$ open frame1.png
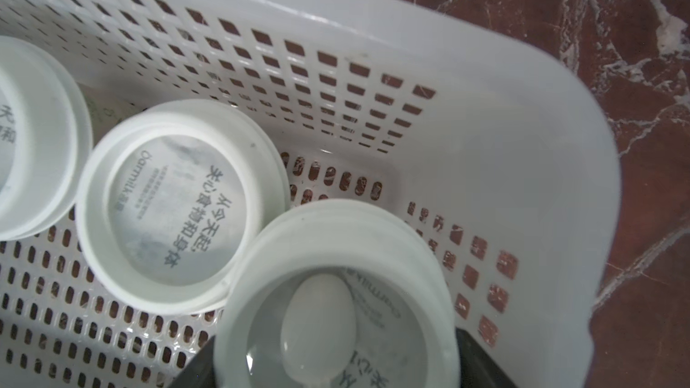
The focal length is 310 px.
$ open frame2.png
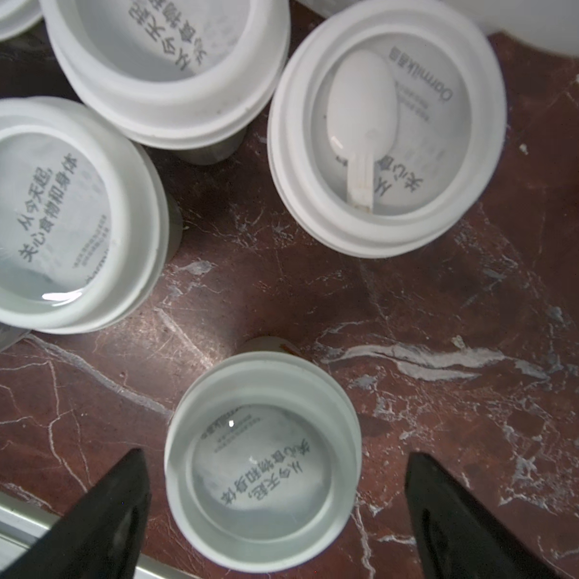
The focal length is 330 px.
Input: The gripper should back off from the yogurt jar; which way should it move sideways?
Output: left
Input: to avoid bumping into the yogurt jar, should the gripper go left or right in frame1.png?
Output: right
